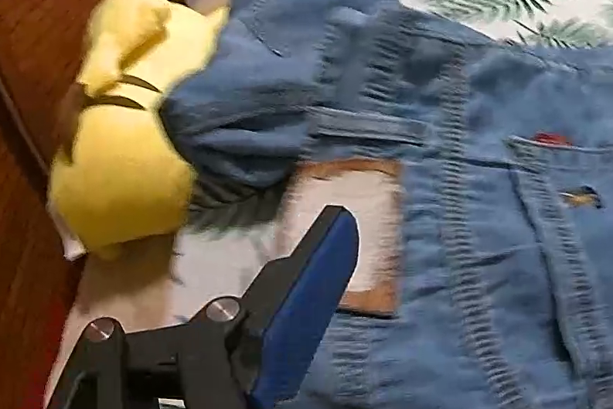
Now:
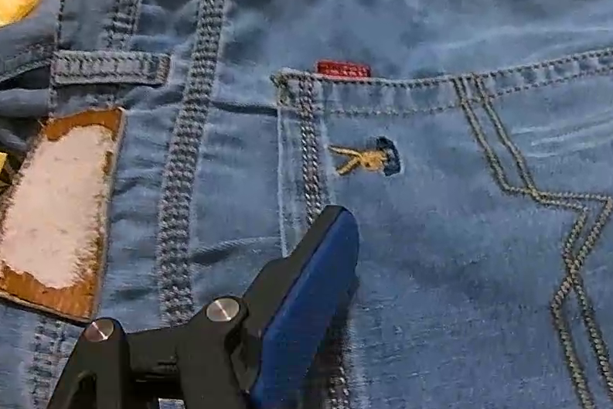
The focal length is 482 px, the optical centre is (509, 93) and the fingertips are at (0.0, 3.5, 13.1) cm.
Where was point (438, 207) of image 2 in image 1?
out of view
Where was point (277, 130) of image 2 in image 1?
[517, 179]
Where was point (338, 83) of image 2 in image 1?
[550, 149]
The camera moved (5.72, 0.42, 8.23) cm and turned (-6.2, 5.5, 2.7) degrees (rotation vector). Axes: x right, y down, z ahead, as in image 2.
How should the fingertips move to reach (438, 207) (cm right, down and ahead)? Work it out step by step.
Same point in image 1: out of view, so can't triangulate
Estimated depth ~ 13.2 cm
Right of the camera = (x - centre x) * depth / focal length = (438 - 509) * 13.2 / 482 = -1.9 cm
Down from the camera = (y - centre y) * depth / focal length = (207 - 93) * 13.2 / 482 = 3.1 cm
Offset = (right, down, depth) - fingertips = (-1.9, 3.1, 13.2) - (0.0, 3.5, 13.1) = (-1.9, -0.4, 0.1) cm
Would closing now pinch that exact spot? yes
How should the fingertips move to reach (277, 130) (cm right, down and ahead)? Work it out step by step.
Same point in image 1: (517, 179)
Lens distortion: too large to triangulate
Estimated depth ~ 14.0 cm
Right of the camera ~ -7.4 cm
Down from the camera ~ 1.2 cm
Offset = (right, down, depth) - fingertips = (-7.4, 1.2, 14.0) - (0.0, 3.5, 13.1) = (-7.4, -2.3, 0.9) cm
Would closing now pinch that exact spot? no
